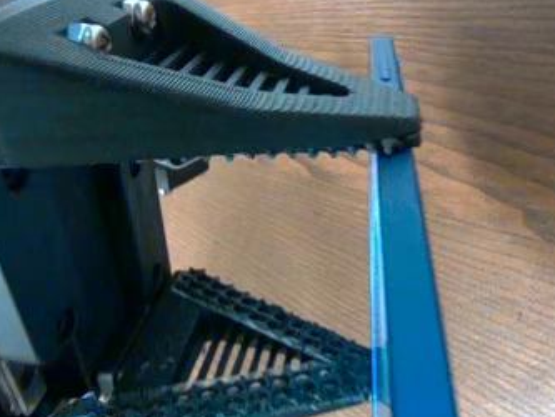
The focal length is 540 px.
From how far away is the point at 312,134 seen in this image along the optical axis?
101 millimetres

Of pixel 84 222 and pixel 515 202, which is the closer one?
pixel 84 222

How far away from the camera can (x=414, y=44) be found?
0.334 metres

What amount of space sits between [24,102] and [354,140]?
5.5 cm

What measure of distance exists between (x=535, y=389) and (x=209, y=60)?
0.191 meters

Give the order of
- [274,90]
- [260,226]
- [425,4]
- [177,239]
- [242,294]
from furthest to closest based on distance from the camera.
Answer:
[177,239], [260,226], [425,4], [242,294], [274,90]

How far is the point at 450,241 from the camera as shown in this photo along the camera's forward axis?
0.894ft

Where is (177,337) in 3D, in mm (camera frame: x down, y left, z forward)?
(39, 30, 169)

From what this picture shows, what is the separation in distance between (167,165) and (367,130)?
0.352ft

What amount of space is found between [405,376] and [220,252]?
39.6 cm

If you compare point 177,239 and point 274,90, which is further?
point 177,239

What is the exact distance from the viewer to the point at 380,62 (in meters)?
0.151

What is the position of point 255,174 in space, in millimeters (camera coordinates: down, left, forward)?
(-27, 16, 440)

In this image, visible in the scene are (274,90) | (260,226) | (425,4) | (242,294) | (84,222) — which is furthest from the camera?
(260,226)

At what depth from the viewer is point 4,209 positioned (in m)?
0.105

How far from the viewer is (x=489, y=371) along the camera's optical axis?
0.774 ft

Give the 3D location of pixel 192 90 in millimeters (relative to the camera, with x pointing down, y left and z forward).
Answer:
(-20, 14, 95)

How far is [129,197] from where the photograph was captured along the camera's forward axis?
0.499 feet

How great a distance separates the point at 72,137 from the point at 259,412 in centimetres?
8.6

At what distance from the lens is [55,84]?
0.088m

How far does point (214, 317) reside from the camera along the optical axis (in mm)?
176

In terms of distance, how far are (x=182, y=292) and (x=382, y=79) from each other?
0.095 metres
